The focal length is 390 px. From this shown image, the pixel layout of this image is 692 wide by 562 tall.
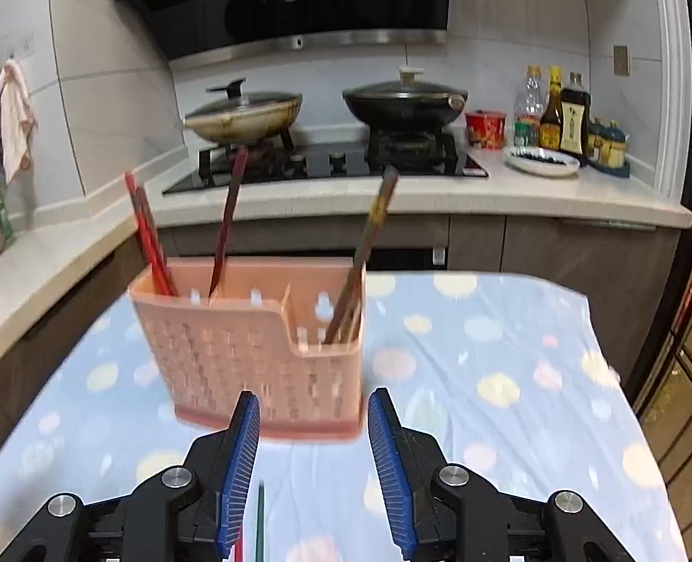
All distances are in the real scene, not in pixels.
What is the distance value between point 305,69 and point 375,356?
1052mm

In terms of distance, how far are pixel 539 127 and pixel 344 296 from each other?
1039 mm

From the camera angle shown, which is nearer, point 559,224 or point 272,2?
point 559,224

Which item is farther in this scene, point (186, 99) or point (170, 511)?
point (186, 99)

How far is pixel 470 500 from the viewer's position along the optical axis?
0.225 feet

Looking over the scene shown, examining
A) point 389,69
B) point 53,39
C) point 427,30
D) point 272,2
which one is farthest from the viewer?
point 389,69

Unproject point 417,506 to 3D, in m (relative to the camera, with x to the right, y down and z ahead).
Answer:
(0.016, 0.046, 0.071)

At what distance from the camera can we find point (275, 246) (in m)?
0.808

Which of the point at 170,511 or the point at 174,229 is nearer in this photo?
the point at 170,511

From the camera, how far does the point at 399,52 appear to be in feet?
3.552

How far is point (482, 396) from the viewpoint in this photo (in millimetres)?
360

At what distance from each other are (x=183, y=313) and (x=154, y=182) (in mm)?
909

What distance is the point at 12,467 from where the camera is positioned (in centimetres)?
26.4

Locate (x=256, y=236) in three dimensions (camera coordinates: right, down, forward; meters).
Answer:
(-0.185, -0.093, 0.798)

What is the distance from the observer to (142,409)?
35.4 centimetres

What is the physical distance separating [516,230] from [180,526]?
802 mm

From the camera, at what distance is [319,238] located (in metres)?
0.792

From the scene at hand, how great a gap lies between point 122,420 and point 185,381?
10.9 centimetres

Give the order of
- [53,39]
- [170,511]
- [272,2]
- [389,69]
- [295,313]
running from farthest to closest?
[389,69] > [272,2] > [53,39] > [295,313] > [170,511]

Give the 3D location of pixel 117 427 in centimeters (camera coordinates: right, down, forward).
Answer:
(-23.2, 14.8, 33.0)

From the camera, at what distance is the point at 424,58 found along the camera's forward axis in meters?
1.087

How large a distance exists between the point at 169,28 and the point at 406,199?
92.9 centimetres

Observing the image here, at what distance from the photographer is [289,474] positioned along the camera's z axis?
0.965 ft
